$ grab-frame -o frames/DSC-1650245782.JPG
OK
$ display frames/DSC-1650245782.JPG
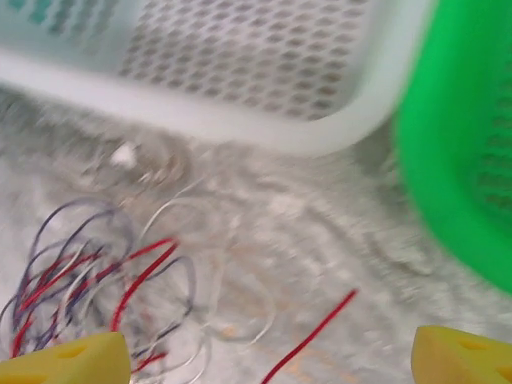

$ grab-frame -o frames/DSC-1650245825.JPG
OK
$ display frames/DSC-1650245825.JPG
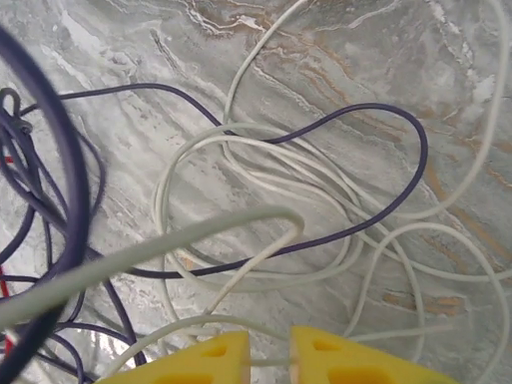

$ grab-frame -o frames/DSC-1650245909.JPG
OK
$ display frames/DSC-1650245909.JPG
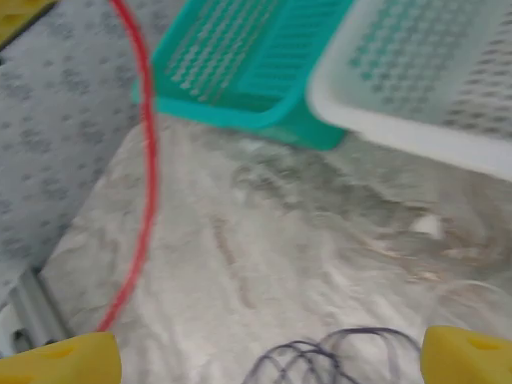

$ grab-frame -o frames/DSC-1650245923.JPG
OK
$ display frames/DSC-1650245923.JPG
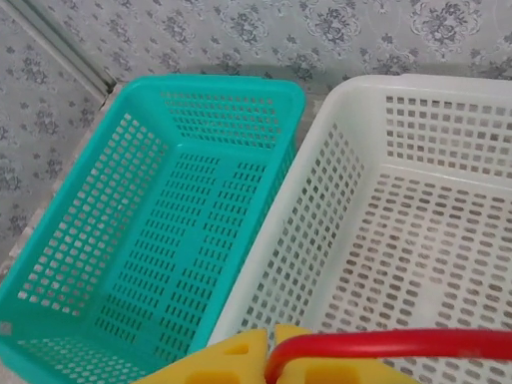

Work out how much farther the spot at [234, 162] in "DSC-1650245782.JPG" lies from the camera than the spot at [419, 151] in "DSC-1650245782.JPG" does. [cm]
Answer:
12.8 cm
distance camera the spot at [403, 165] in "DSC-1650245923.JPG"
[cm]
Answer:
41.0 cm
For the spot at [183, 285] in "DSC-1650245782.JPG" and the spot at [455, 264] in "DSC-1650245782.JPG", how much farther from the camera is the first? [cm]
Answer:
4.6 cm
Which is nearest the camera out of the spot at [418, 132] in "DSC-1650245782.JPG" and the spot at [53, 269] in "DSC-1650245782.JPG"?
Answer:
The spot at [418, 132] in "DSC-1650245782.JPG"
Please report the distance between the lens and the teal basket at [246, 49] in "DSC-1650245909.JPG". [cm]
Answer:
50.4 cm
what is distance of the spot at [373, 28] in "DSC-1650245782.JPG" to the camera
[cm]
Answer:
25.0 cm
